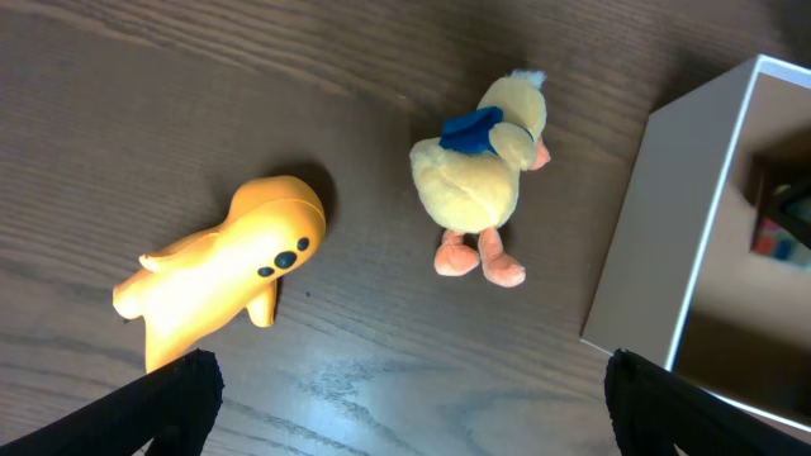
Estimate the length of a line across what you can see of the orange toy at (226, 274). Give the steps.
True span ≈ 13.0 cm
Edge pixels: (146, 332), (322, 208)
Span in the image = sqrt((322 - 146)^2 + (332 - 208)^2) = 215 px
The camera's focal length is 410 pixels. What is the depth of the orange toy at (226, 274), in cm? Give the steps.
Depth = focal length * true span / span in the image = 410 * 13.0 / 215 = 24.8 cm
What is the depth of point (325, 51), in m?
0.32
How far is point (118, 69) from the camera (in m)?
0.31
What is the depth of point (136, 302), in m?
0.25
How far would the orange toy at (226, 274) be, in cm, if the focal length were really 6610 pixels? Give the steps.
Depth = focal length * true span / span in the image = 6610 * 13.0 / 215 = 399.7 cm
